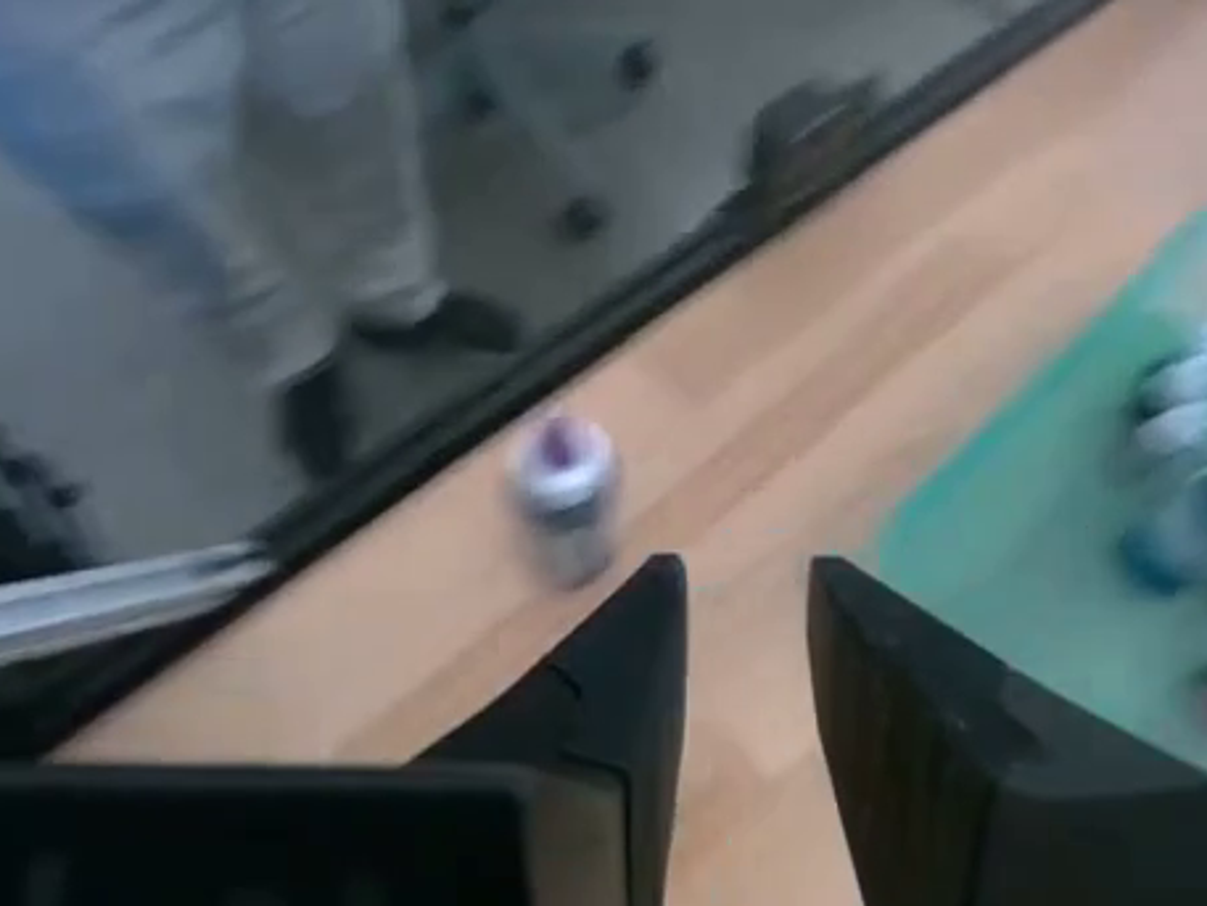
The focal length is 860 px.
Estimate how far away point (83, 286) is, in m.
1.19
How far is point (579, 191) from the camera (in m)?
1.28
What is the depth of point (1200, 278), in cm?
45.6
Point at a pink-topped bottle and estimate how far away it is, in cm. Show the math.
Pixel: (566, 458)
Edges: (518, 500), (611, 500)
Span in the image = 611 − 518 = 93 px
True span ≈ 3.3 cm
Distance = focal length × true span / span in the image = 860 × 3.3 / 93 = 30.5 cm
